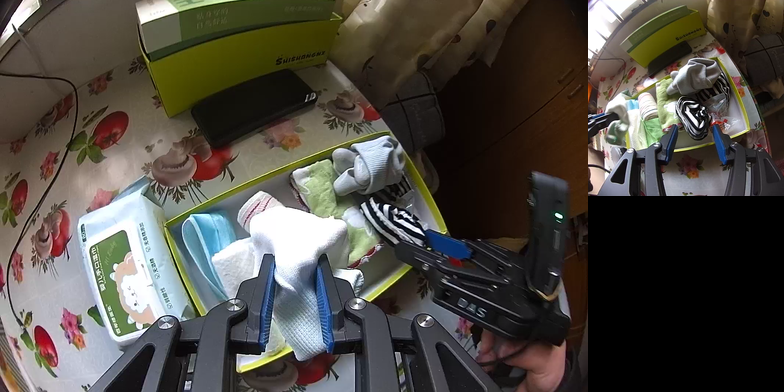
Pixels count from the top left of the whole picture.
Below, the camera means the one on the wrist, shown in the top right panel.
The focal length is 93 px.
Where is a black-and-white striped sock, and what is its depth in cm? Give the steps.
Position in the image: (693, 116)
Opposite edges: (682, 123), (707, 109)
Size in the image = √((707 - 682)² + (123 - 109)²) = 29 px
Actual size ≈ 4.1 cm
Distance = focal length · actual size / size in the image = 93 · 4.1 / 29 = 13.1 cm
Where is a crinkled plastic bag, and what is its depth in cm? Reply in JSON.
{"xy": [719, 108], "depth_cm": 14.3}
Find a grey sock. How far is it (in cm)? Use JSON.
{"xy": [694, 75], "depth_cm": 14.3}
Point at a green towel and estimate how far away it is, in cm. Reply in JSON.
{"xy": [666, 108], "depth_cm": 16.3}
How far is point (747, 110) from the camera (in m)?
0.147
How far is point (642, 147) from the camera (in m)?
0.172
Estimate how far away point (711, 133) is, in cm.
15.2
